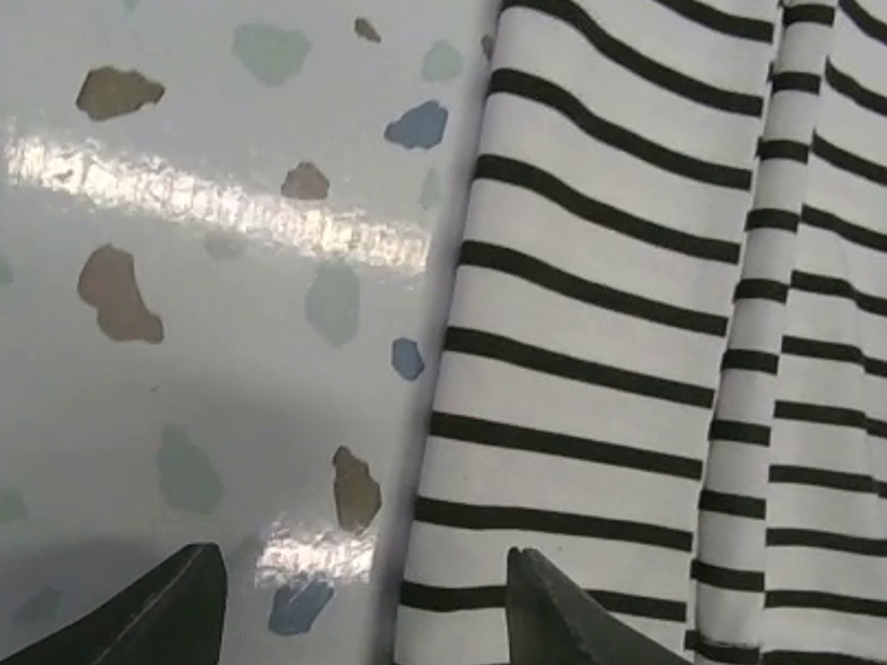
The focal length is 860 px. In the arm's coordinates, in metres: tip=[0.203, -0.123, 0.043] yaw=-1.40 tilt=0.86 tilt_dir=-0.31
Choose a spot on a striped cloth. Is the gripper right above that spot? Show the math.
Striped cloth: at (734, 172)
Where the gripper would land: (289, 523)
Gap right in the image ~ 0.119 m
Gap up in the image ~ 0.081 m
Image right, in the arm's axes = (cos(yaw), sin(yaw)) = (cos(-1.40), sin(-1.40)) = (0.170, -0.985)
Image up, in the arm's axes = (-sin(yaw), cos(yaw)) = (0.985, 0.170)
Move = gap right * image right + gap up * image up = 0.119 * (0.170, -0.985) + 0.081 * (0.985, 0.170) = (0.100, -0.103) m
New position = tip + move = (0.203, -0.123) + (0.100, -0.103) = (0.303, -0.226) m
Length of the move = sqrt(0.100**2 + (-0.103)**2) = 0.144 m
Lined up (within 0.02 m)? 0.144 >= 0.02, so no
